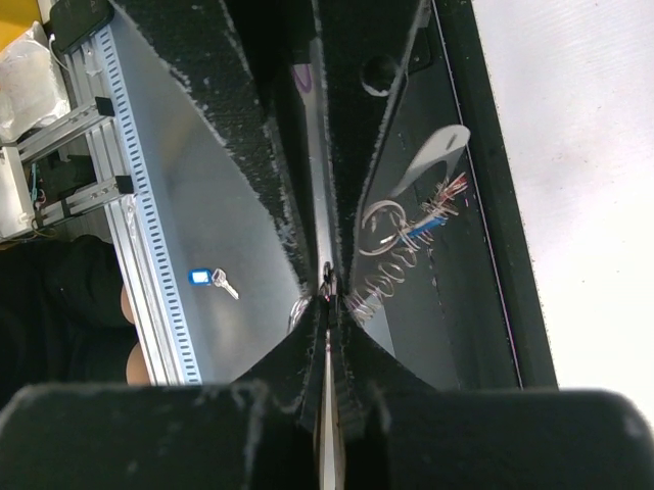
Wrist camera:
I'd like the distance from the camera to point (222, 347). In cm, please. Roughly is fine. About 66 cm.
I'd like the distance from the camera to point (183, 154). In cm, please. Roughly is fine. About 64 cm.
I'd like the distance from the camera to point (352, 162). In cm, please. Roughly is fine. About 11 cm.
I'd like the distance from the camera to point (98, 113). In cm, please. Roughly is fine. About 68 cm.
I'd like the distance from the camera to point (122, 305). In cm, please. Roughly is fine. About 86 cm.
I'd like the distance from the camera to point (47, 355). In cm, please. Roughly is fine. About 94 cm.
